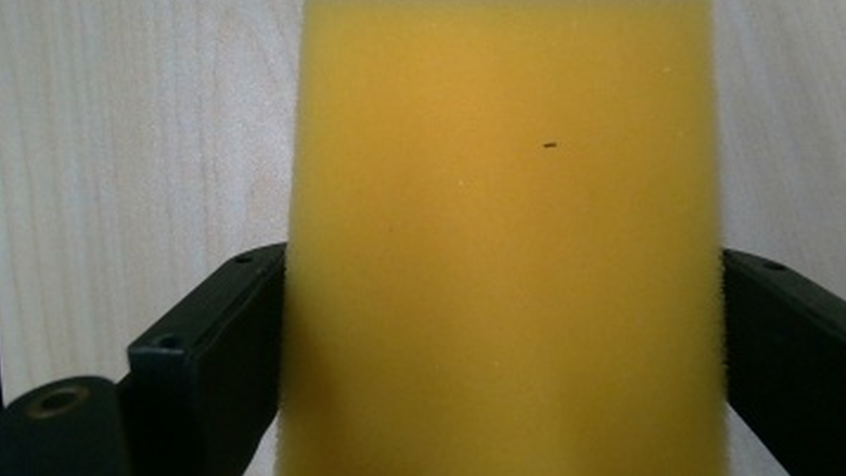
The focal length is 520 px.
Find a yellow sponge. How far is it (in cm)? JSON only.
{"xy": [501, 372], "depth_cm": 7.1}
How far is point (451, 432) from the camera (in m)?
0.070
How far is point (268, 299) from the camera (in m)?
0.075
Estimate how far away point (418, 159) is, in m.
0.076
